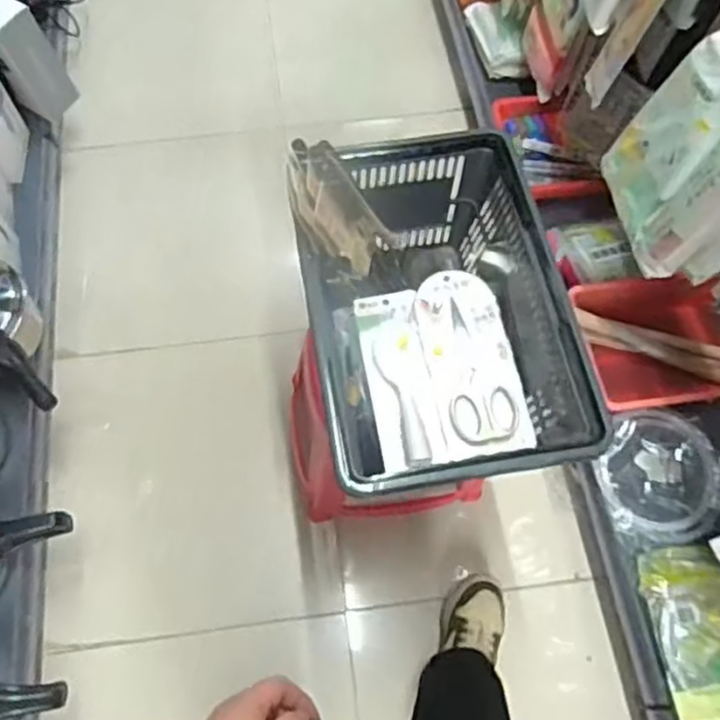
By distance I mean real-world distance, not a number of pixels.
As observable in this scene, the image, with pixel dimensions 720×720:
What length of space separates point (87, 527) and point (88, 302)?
57.0 centimetres

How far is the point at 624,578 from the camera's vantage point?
1307mm

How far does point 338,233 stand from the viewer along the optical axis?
0.916 meters

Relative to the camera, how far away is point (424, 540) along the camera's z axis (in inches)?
59.85

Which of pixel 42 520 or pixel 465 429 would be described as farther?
pixel 42 520

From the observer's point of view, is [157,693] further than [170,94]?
No

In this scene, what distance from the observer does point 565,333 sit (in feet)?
2.894

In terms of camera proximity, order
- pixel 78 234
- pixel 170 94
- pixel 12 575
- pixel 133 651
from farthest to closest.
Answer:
pixel 170 94 → pixel 78 234 → pixel 133 651 → pixel 12 575

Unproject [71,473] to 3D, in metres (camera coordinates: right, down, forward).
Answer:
(-0.623, 0.239, 1.498)

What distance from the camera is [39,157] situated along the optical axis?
1.496 meters

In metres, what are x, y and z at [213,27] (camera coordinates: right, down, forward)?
(-0.494, -1.122, 2.210)

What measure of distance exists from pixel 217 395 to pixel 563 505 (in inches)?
31.39

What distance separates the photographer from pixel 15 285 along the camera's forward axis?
135.6 cm

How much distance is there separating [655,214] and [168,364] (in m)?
1.080

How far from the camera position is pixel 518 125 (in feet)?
5.087

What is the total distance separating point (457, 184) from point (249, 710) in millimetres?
742

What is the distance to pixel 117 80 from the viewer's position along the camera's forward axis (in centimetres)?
231.0

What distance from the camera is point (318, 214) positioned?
2.840ft

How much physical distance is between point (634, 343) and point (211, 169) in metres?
1.020

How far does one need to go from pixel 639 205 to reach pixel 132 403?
1.125m

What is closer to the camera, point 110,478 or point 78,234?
point 110,478

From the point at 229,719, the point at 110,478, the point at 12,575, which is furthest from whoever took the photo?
the point at 110,478

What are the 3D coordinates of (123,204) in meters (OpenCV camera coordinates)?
(-0.606, -0.400, 1.711)
